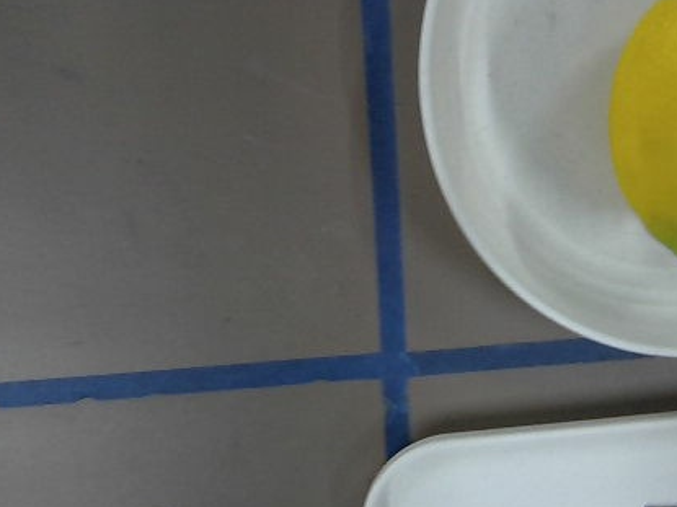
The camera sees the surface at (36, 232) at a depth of 273 millimeters.
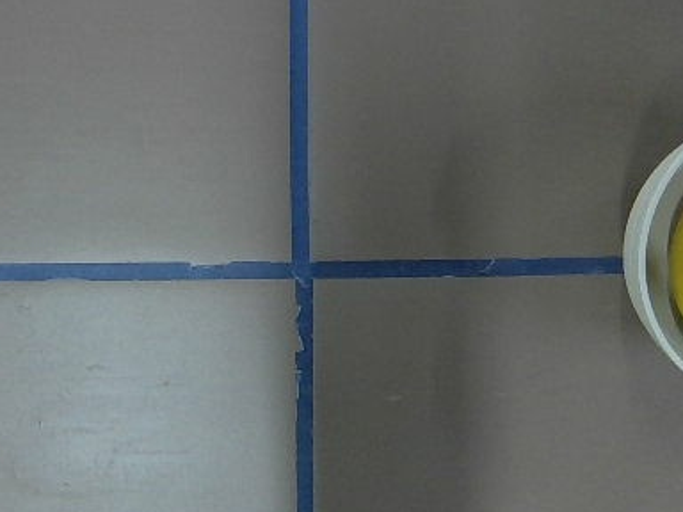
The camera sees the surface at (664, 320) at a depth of 468 millimeters.
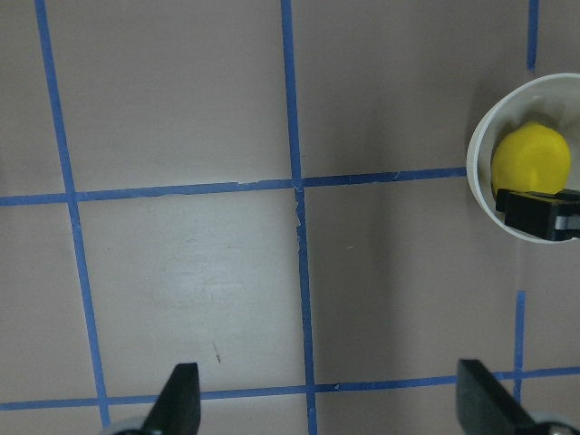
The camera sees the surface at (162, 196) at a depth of 441 millimeters.
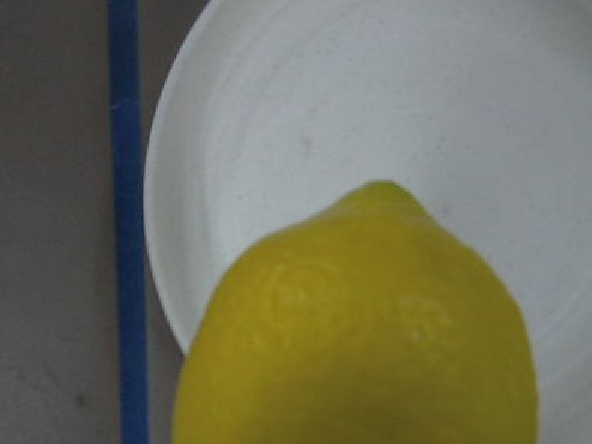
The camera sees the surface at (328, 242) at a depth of 109 millimeters.
